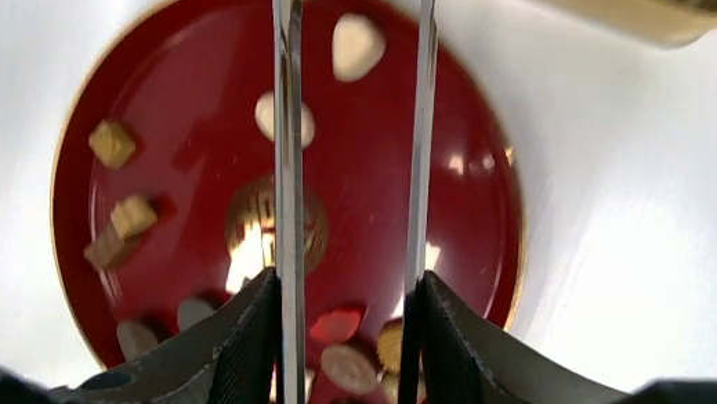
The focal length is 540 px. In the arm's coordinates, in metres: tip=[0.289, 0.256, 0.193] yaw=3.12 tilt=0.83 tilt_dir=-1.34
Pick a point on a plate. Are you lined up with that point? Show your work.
Plate: pixel (183, 79)
Spot straight below the gripper: (431, 227)
Gap right in the picture ≈ -0.159 m
Gap up in the picture ≈ 0.090 m
Picture right, in the arm's axes = (cos(yaw), sin(yaw)) = (cos(3.12), sin(3.12)) = (-1.000, 0.022)
Picture up, in the arm's axes = (-sin(yaw), cos(yaw)) = (-0.022, -1.000)
Move = gap right × picture right + gap up × picture up = -0.159 × (-1.000, 0.022) + 0.090 × (-0.022, -1.000) = (0.157, -0.093) m
New position = tip + move = (0.289, 0.256) + (0.157, -0.093) = (0.446, 0.163) m
Length of the move = √(0.157² + (-0.093)²) = 0.182 m
Lined up (within 0.02 m)? 0.182 ≥ 0.02, so no
